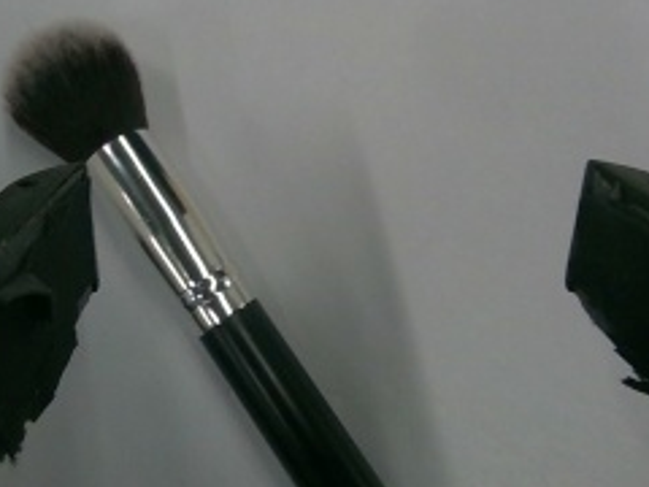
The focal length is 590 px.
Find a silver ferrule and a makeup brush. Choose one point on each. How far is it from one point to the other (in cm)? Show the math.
Silver ferrule: pixel (128, 174), depth ≈ 14.3 cm
Makeup brush: pixel (74, 93), depth ≈ 14.3 cm
Offset in the image plane ≈ 2.4 cm
Depth offset = 14.3 - 14.3 = 0.0 cm
Straight-line distance = √(offset in the image plane² + depth offset²) = √(2.4² + 0.0²) = 2.4 cm
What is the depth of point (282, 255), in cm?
15.9
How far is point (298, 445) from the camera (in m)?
0.134
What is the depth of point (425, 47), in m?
0.178
